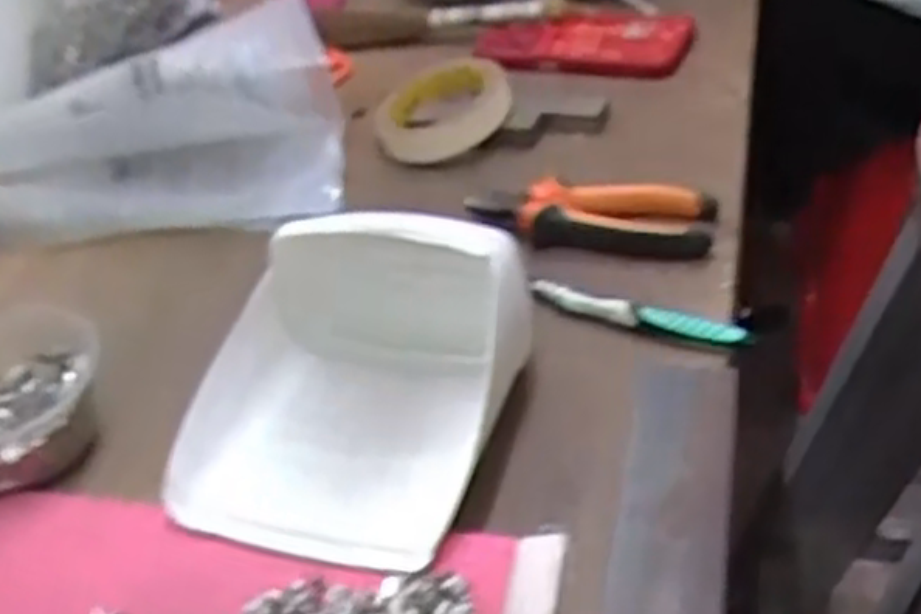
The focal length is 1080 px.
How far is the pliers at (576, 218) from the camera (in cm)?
66.0
